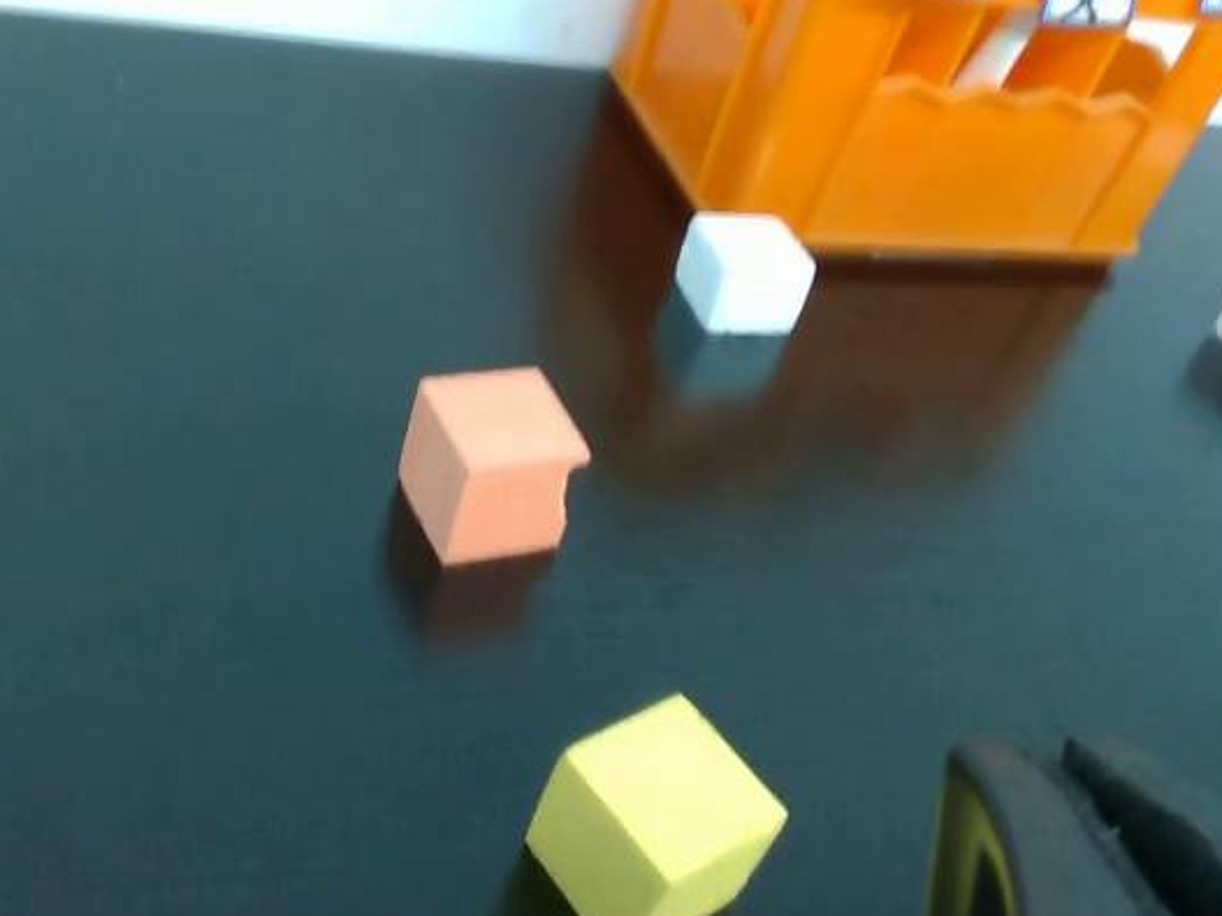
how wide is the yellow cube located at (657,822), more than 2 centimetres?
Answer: Yes
